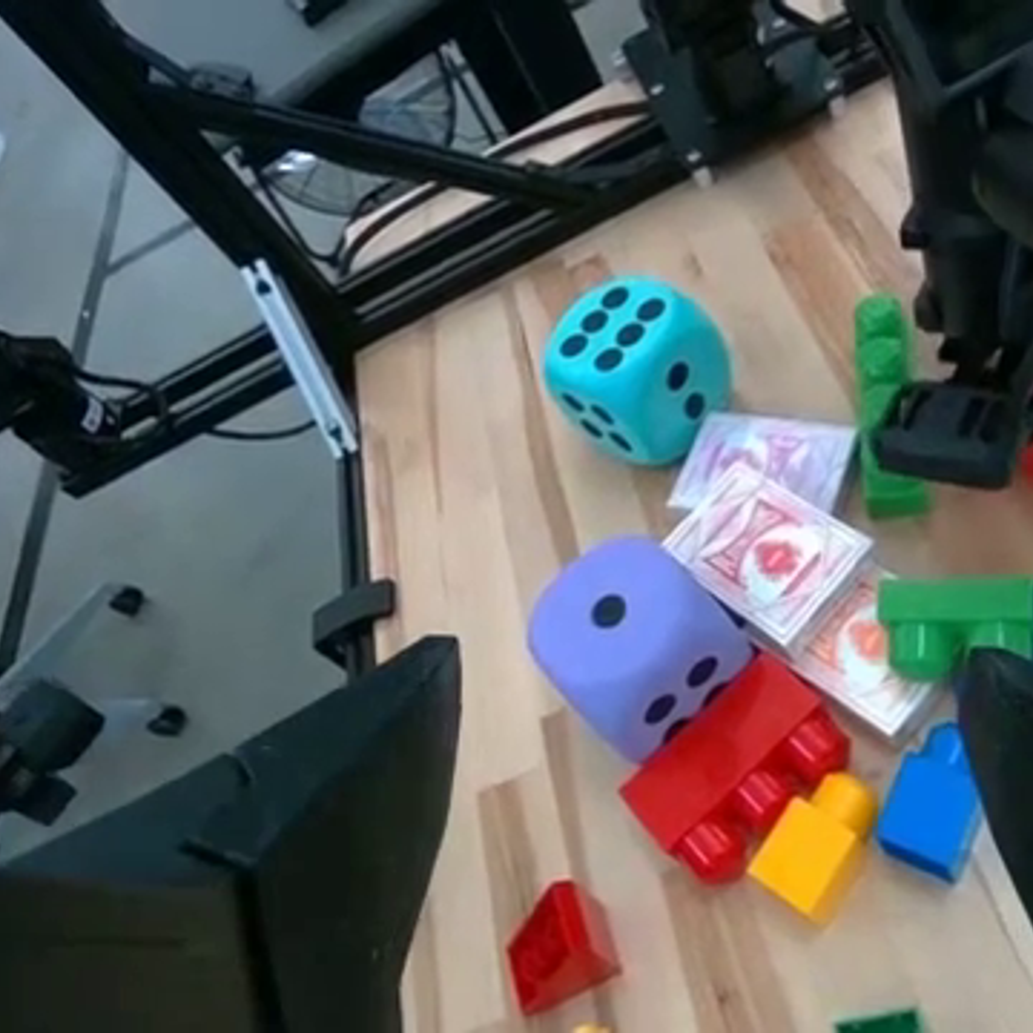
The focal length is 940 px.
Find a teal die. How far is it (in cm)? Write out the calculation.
Pixel: (635, 357)
Opposite edges: (570, 312), (701, 419)
Size in the image = sqrt((701 - 570)^2 + (419 - 312)^2) = 169 px
Real size: about 9.7 cm
Depth = focal length * real size / size in the image = 940 * 9.7 / 169 = 54.0 cm
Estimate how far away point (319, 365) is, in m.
0.684
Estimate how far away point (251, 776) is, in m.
0.071
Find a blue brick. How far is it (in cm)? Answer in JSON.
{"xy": [934, 807], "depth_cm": 37.0}
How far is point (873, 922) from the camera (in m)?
0.385
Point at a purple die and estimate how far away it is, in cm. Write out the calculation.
Pixel: (641, 647)
Opposite edges: (561, 571), (699, 709)
Size in the image = sqrt((699 - 561)^2 + (709 - 571)^2) = 195 px
Real size: about 9.0 cm
Depth = focal length * real size / size in the image = 940 * 9.0 / 195 = 43.4 cm
